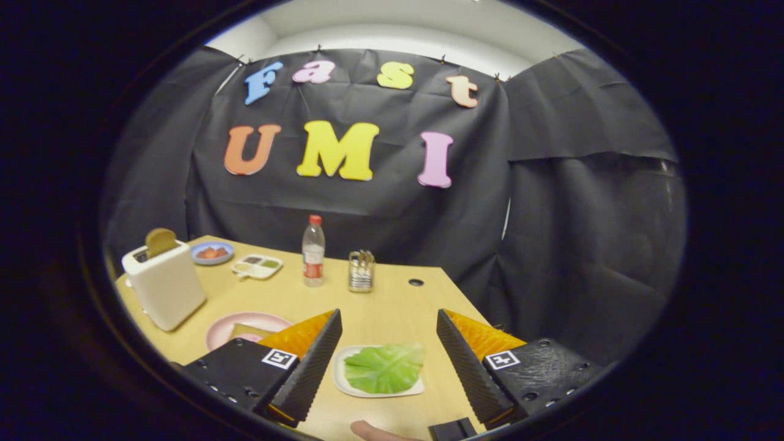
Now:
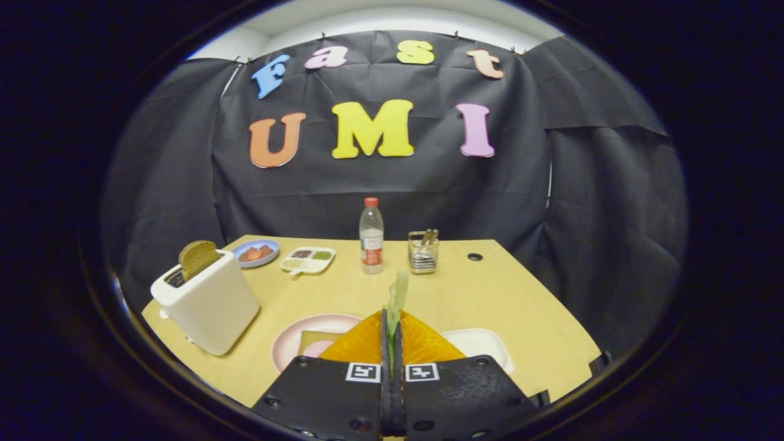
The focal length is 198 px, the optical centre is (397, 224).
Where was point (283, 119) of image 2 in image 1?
[260, 128]
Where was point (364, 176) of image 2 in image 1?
[323, 195]
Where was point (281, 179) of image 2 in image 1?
[248, 187]
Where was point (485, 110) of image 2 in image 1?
[449, 140]
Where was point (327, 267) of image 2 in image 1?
[273, 275]
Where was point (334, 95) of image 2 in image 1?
[310, 112]
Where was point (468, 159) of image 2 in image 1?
[424, 188]
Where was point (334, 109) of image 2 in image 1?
[307, 126]
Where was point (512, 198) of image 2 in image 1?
[466, 228]
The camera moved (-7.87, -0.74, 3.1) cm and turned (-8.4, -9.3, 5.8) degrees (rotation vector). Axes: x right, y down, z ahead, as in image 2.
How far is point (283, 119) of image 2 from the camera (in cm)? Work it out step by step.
Match in image 1: (260, 128)
Lens distortion: too large to triangulate
Depth by eye ≈ 68.9 cm
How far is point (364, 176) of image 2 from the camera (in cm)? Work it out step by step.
Match in image 1: (323, 195)
Lens distortion: too large to triangulate
Depth by eye ≈ 80.5 cm
